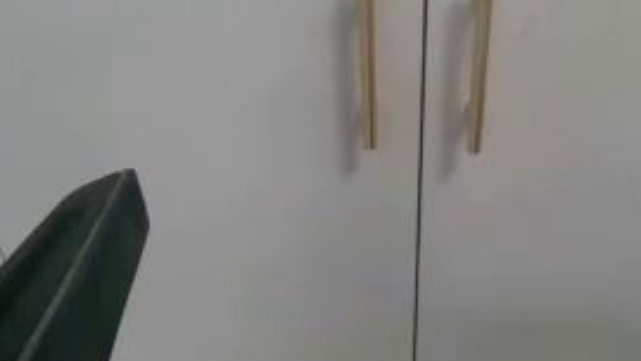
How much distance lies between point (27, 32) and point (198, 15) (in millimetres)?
140

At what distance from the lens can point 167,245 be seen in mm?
745

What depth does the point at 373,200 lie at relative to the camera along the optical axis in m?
0.683

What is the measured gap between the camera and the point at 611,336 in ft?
2.473

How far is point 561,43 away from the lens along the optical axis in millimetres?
568

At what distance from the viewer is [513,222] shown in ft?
2.228

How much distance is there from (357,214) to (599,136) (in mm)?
220

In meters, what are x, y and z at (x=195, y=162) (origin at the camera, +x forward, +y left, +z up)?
(0.681, 0.108, 0.014)

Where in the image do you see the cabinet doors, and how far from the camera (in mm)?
(438, 146), 640 mm

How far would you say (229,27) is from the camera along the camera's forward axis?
597mm

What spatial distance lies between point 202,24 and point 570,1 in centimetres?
27.2

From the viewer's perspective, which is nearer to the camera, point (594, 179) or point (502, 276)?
point (594, 179)

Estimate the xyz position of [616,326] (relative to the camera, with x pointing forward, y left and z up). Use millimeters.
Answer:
(743, -294, -146)

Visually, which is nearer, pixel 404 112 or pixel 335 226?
pixel 404 112

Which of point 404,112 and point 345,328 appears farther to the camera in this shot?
point 345,328

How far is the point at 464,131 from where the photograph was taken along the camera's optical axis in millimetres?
629

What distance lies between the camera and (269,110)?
63.9 cm

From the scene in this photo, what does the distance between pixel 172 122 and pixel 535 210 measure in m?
0.320
